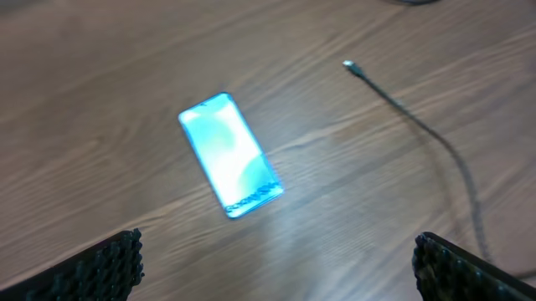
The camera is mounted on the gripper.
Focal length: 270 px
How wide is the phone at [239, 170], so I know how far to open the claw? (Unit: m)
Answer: 0.074 meters
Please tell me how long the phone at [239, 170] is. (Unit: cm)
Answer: 15.7 centimeters
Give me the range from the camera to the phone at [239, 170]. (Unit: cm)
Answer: 34.1 centimeters
